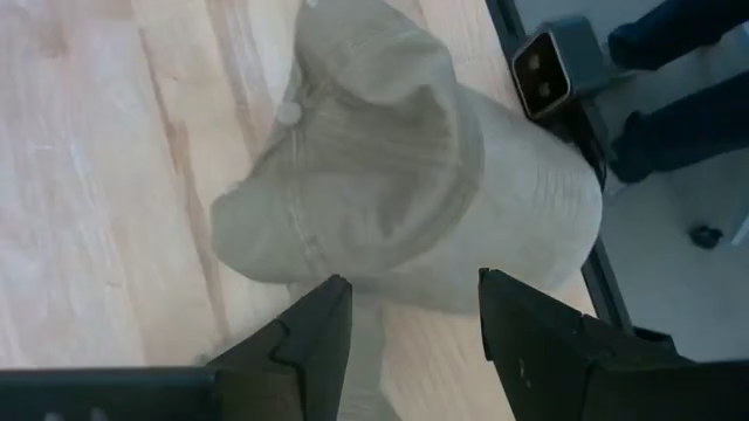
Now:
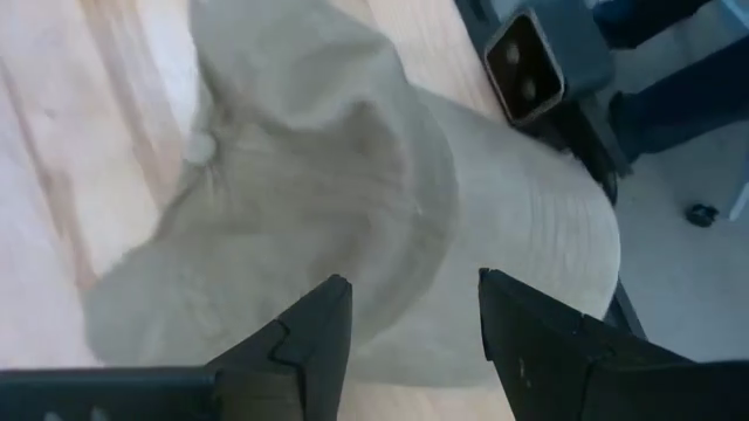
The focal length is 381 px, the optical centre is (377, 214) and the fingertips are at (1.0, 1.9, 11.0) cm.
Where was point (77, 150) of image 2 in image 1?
[194, 108]
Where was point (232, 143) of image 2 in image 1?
[313, 111]
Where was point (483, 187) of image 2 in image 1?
[504, 157]
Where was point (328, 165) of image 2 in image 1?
[388, 134]
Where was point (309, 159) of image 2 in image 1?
[373, 128]
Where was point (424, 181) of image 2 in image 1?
[462, 146]
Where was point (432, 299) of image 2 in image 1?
[460, 232]
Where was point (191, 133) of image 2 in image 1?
[283, 102]
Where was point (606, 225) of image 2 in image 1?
[593, 196]
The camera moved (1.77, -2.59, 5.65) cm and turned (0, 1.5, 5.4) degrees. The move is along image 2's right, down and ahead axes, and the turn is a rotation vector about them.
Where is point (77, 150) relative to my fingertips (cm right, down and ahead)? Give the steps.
Match in image 1: (194, 108)
Lens distortion: small
Without the rotation = (194, 108) rotated by (0, -1.5, -5.4) degrees = (172, 125)
Disparity in x = 172 − 77 = 95 px
Pixels from centre = 172 − 377 = -205 px
Depth = (focal length × move right − pixels from centre × move ahead) / disparity = (381 × 1.77 − (-205) × 5.65) / 95 = (674.37 − (-1158.25)) / 95 = 1832.62 / 95 = 19.3 cm
Right of the camera ≈ -15.4 cm
Down from the camera ≈ -3.3 cm
Offset = (right, down, depth) − fingertips = (-15.4, -3.3, 19.3) − (1.0, 1.9, 11.0) = (-16.4, -5.2, 8.3) cm
Between the fingers? no
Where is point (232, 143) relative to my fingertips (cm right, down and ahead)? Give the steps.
Match in image 1: (313, 111)
Lens distortion: small
Without the rotation = (313, 111) rotated by (0, -1.5, -5.4) degrees = (293, 117)
Disparity in x = 293 − 232 = 61 px
Pixels from centre = 293 − 377 = -84 px
Depth = (focal length × move right − pixels from centre × move ahead) / disparity = (381 × 1.77 − (-84) × 5.65) / 61 = (674.37 − (-474.6)) / 61 = 1148.97 / 61 = 18.8 cm
Right of the camera = (x − centre x) × depth / focal length = (232 − 377) × 18.8 / 381 = -7.2 cm
Down from the camera = (y − centre y) × depth / focal length = (143 − 214) × 18.8 / 381 = -3.5 cm
Offset = (right, down, depth) − fingertips = (-7.2, -3.5, 18.8) − (1.0, 1.9, 11.0) = (-8.2, -5.4, 7.8) cm
Between the fingers? no
